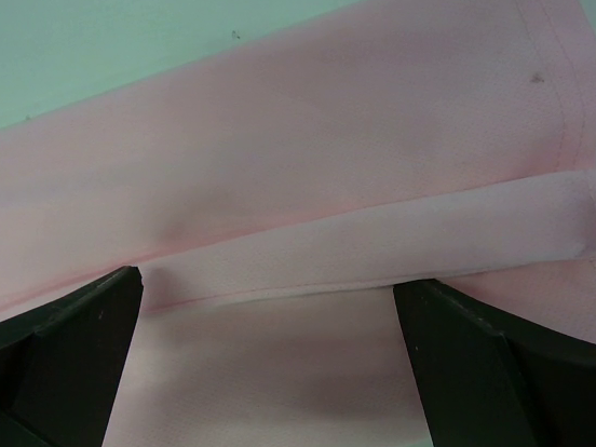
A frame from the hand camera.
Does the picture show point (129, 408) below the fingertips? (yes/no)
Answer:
yes
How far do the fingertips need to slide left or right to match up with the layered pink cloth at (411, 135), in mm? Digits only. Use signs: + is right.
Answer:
53
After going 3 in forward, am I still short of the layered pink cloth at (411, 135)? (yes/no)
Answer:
no
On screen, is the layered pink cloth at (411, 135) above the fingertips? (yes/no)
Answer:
yes
